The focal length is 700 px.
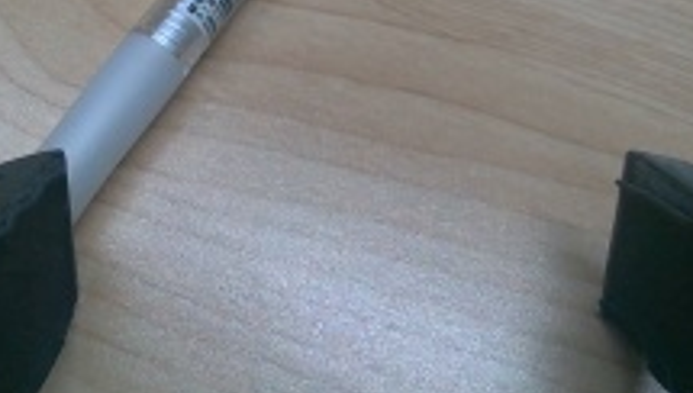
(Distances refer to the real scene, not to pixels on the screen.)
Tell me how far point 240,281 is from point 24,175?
0.124 ft

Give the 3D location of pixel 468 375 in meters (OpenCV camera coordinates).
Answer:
(0.017, 0.025, 0.103)

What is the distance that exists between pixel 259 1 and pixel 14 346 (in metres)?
0.079

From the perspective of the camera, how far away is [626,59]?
0.419 feet

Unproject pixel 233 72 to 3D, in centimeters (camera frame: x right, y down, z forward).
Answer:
(-2.0, -2.2, 12.0)

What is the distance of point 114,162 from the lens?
108 millimetres

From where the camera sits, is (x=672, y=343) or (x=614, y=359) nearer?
(x=672, y=343)

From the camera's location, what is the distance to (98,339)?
3.92 inches

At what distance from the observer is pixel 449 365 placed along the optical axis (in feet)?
0.337

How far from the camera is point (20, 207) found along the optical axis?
7.1 cm

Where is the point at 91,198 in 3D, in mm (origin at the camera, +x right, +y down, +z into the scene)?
(-40, 0, 107)

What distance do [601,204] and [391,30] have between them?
4.6cm

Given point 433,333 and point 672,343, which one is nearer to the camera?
point 672,343

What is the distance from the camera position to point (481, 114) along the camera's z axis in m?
0.120

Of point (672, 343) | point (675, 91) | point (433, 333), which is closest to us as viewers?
point (672, 343)

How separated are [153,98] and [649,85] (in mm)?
85

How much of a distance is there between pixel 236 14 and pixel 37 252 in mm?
66

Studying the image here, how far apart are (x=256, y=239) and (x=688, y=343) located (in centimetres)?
5.8

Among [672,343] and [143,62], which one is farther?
[143,62]

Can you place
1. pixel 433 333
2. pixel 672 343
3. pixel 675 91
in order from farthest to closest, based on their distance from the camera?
1. pixel 675 91
2. pixel 433 333
3. pixel 672 343

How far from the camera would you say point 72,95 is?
0.379 feet

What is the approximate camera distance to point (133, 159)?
112 mm

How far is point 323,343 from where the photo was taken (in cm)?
10.2
